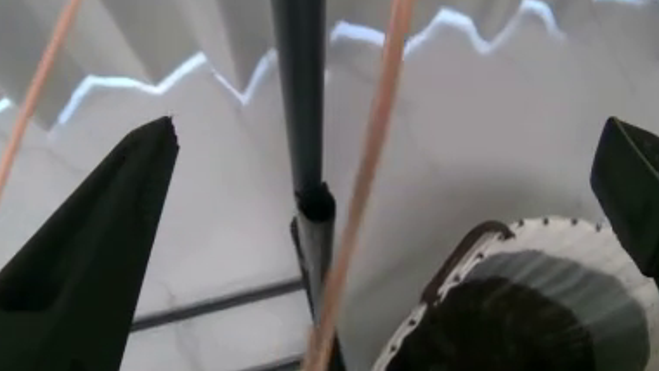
Q1. Which has the lower depth value, the surface at x=436, y=368 or the surface at x=517, y=200?
A1. the surface at x=436, y=368

Q2. Give me the range from the camera to the surface at x=574, y=357. (Unit: cm)
A2. approx. 94.8 cm

Q3. What's the camera depth reading for the surface at x=413, y=58 (cm)?
A3. approx. 127.5 cm

